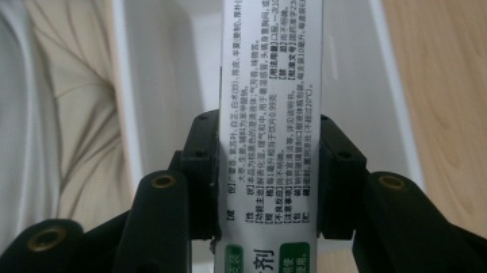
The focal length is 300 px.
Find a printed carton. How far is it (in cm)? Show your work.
Position in the image: (272, 61)
Opposite edges: (220, 120), (320, 122)
Size in the image = sqrt((320 - 220)^2 + (122 - 120)^2) = 100 px
True size ≈ 2.9 cm
Depth = focal length * true size / size in the image = 300 * 2.9 / 100 = 8.7 cm
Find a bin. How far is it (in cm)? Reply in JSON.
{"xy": [168, 75], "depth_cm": 30.6}
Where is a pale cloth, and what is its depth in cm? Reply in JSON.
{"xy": [19, 114], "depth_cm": 31.0}
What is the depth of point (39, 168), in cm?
31.2
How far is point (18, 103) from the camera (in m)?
0.311
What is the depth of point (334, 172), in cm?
7.6
